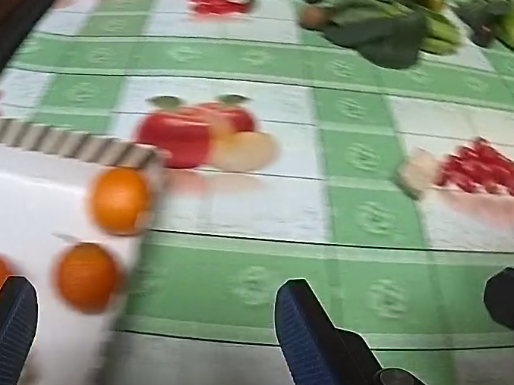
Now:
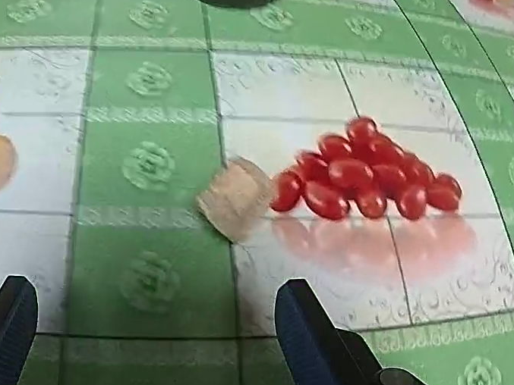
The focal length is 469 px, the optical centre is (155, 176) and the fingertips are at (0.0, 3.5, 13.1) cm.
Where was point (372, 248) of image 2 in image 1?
[493, 208]
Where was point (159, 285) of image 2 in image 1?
[380, 219]
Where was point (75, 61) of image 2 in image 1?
[301, 93]
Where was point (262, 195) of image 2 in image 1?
[429, 176]
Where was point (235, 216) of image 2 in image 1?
[416, 186]
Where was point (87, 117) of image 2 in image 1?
[319, 127]
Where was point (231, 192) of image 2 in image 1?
[412, 173]
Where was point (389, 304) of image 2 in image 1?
[506, 239]
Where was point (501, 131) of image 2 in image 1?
out of view
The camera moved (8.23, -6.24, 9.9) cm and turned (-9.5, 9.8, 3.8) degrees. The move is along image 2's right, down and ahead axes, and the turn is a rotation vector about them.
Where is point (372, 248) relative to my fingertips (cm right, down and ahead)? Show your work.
Same point in image 1: (493, 208)
Lens distortion: noticeable, but triangulation still works here
With the camera's turn undone = (493, 208) rotated by (9.5, -9.8, -3.8) degrees = (384, 113)
Shift in y = 113 - 248 = -135 px
Pixels from centre = 113 - 176 = -63 px
Depth = (focal length · move down - pixels from centre · move ahead) / shift = (469 · (-6.24) - (-63) · 9.9) / (-135) = (-2926.56 - (-623.7)) / (-135) = -2302.86 / (-135) = 17.1 cm
Right of the camera ≈ 8.7 cm
Down from the camera ≈ 2.9 cm
From the fingertips = (right, down, depth) - fingertips = (8.7, 2.9, 17.1) - (0.0, 3.5, 13.1) = (8.7, -0.6, 4.0) cm
Between the fingers? no
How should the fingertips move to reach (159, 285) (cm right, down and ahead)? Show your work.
Same point in image 1: (380, 219)
Lens distortion: noticeable, but triangulation still works here
With the camera's turn undone = (380, 219) rotated by (9.5, -9.8, -3.8) degrees = (288, 129)
Shift in y = 129 - 285 = -156 px
Pixels from centre = 129 - 176 = -47 px
Depth = (focal length · move down - pixels from centre · move ahead) / shift = (469 · (-6.24) - (-47) · 9.9) / (-156) = (-2926.56 - (-465.3)) / (-156) = -2461.26 / (-156) = 15.8 cm
Right of the camera = (x - centre x) · depth / focal length = (159 - 155) · 15.8 / 469 = 0.1 cm
Down from the camera = (y - centre y) · depth / focal length = (285 - 176) · 15.8 / 469 = 3.7 cm
From the fingertips = (right, down, depth) - fingertips = (0.1, 3.7, 15.8) - (0.0, 3.5, 13.1) = (0.1, 0.2, 2.7) cm
Between the fingers? no
